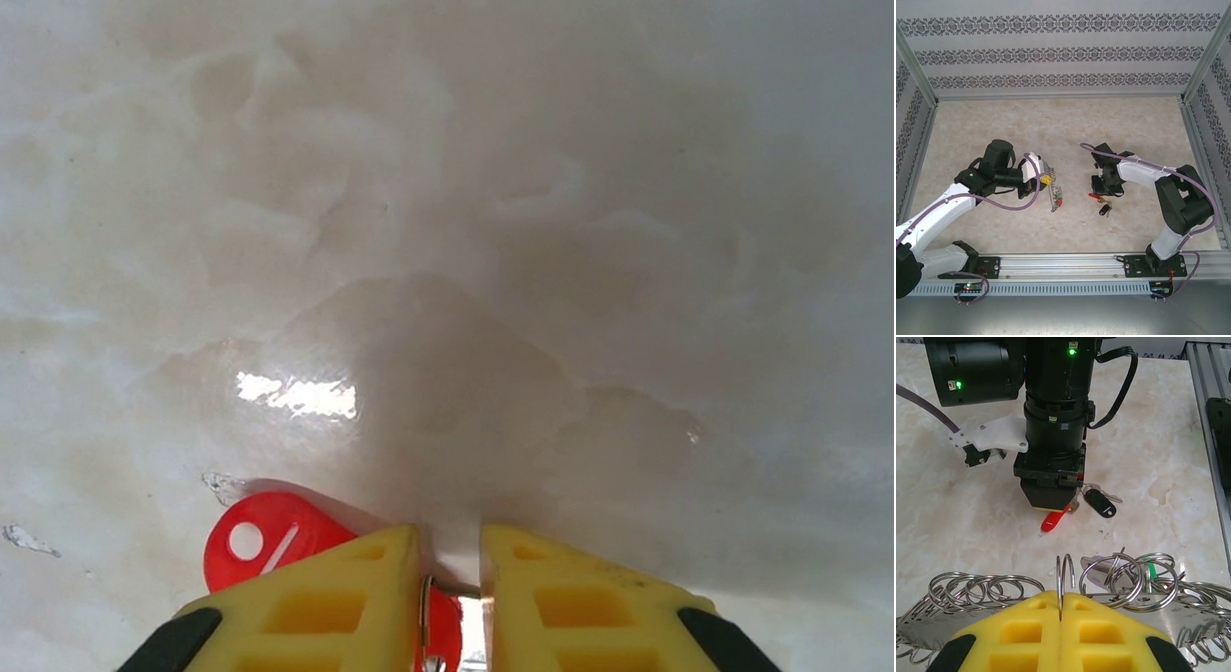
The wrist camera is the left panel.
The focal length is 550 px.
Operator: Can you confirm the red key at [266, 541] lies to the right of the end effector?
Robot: nope
